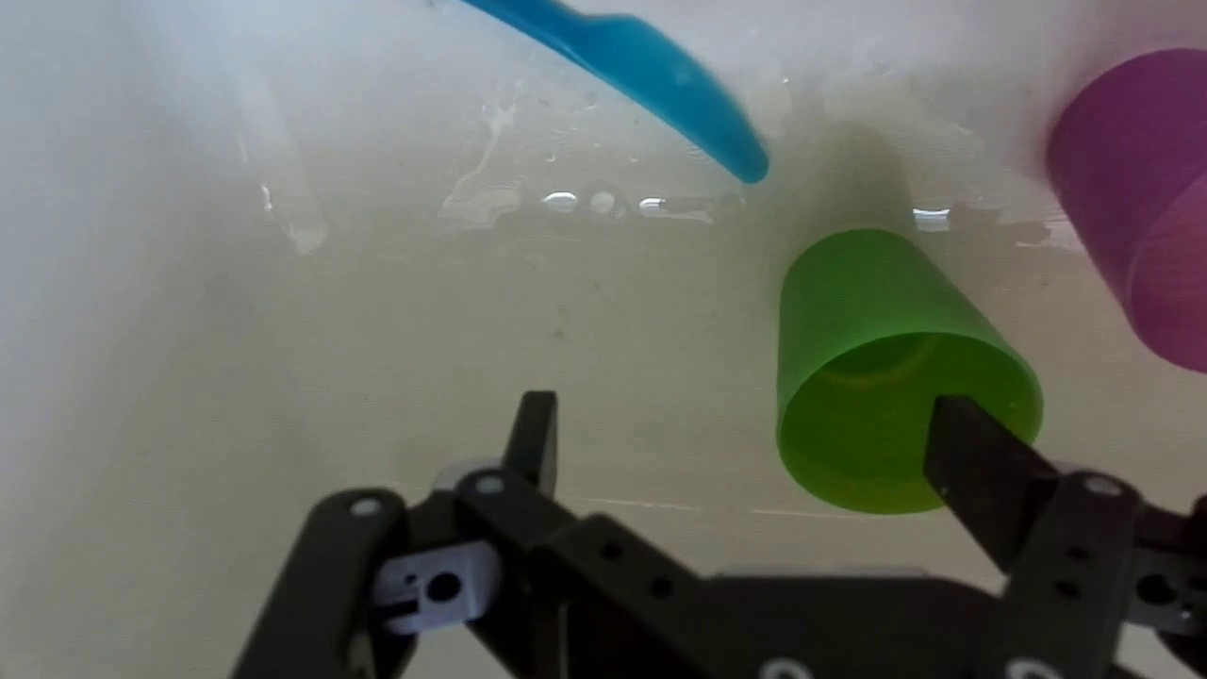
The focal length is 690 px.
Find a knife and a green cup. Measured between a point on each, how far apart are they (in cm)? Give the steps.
Knife: pixel (661, 86), depth ≈ 23.4 cm
Green cup: pixel (877, 387), depth ≈ 26.5 cm
Difference across the image ≈ 13.4 cm
Depth difference = 26.5 − 23.4 = 3.1 cm
Total distance = √(difference across the image² + depth difference²) = √(13.4² + 3.1²) = 13.8 cm
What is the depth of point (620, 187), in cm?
26.1
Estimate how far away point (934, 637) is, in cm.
8.4
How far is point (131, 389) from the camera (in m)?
0.240
